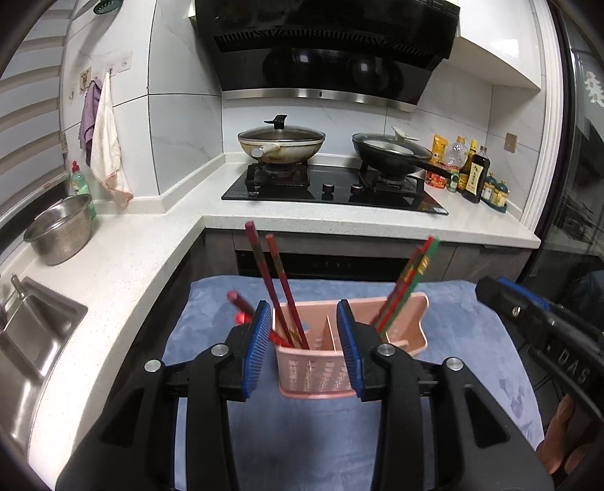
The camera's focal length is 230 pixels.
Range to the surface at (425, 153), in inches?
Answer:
Close to 29 inches.
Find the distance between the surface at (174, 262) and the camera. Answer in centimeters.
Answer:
The camera is 46 centimeters from the surface at (174, 262).
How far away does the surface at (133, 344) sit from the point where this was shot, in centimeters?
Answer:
Somewhere near 30 centimeters.
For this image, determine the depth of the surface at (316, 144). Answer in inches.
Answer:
29 inches from the camera.
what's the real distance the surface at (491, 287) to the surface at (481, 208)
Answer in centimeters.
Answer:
The distance is about 99 centimeters.
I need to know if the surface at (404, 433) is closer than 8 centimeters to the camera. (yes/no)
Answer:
yes
